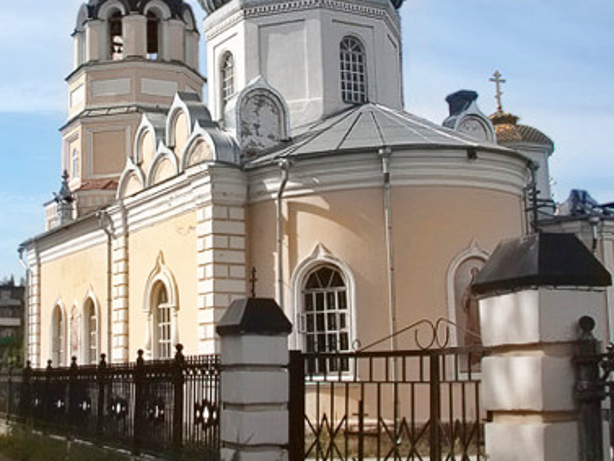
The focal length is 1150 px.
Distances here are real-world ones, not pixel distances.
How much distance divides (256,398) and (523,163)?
1098 cm

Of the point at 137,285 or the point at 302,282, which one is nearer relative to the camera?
the point at 302,282

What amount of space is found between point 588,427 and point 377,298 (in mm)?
11517

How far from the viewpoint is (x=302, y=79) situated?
73.3 feet

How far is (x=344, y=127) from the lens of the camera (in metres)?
20.0

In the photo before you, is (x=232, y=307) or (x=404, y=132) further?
(x=404, y=132)

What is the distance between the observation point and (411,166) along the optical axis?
18.5 meters

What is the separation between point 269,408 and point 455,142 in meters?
9.86

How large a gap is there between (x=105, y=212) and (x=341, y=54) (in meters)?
6.00

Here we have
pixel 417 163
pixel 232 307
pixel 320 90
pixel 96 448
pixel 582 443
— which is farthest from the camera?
pixel 320 90

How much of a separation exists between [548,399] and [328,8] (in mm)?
16316

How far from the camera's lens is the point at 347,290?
60.9 feet

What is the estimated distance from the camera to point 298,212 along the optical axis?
18.9 meters

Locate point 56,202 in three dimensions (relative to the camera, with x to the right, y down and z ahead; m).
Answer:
(-6.37, -0.69, 28.80)

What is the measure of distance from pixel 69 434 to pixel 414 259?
595 cm

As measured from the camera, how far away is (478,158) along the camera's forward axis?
1871 centimetres

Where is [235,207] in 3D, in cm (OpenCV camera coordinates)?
(-123, -39, 1977)

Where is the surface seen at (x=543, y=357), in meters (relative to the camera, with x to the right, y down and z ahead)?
(1.33, 0.71, 6.82)

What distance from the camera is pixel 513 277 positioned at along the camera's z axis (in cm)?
699

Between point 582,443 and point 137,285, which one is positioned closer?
point 582,443

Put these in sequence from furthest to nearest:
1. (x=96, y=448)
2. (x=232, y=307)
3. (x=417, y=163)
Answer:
(x=417, y=163) > (x=96, y=448) > (x=232, y=307)

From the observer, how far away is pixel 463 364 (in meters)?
17.1

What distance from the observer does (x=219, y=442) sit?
10.4 m
